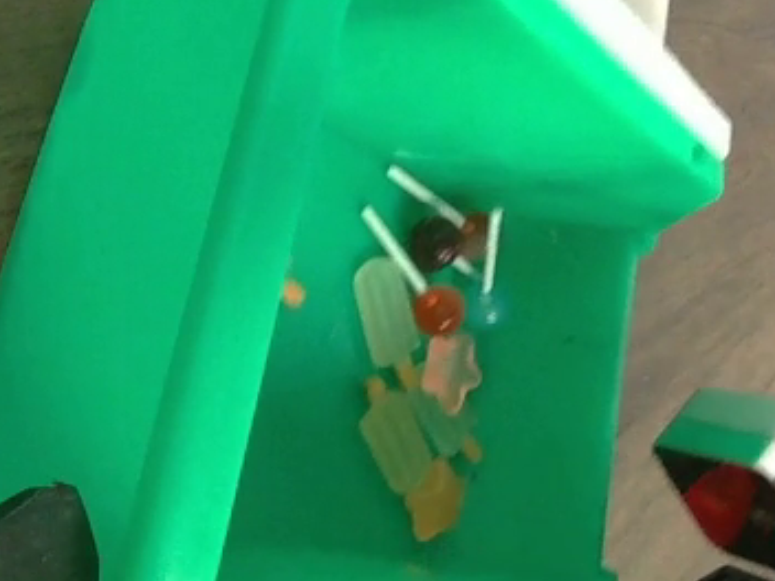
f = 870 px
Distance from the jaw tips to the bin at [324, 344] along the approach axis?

approximately 10.8 cm

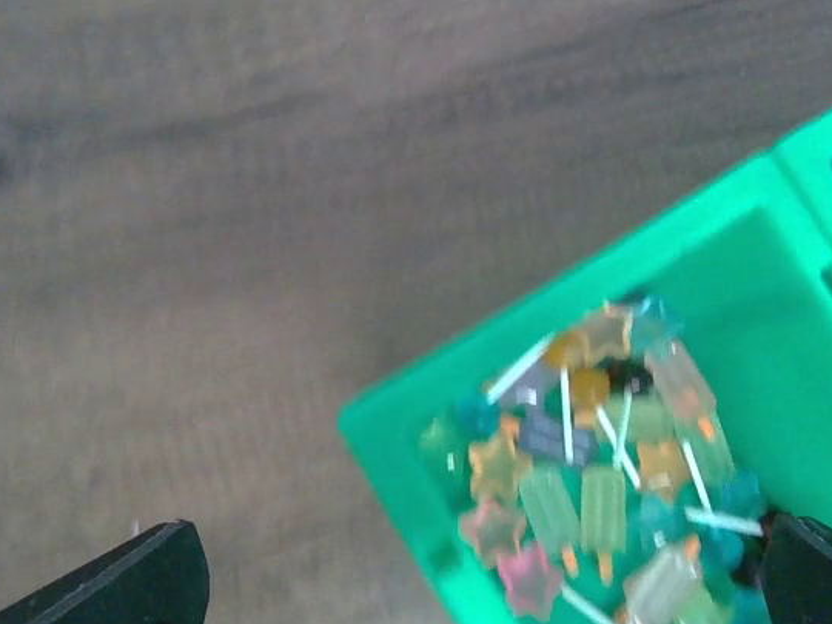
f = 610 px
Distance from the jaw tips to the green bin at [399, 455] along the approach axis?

approximately 2.8 cm

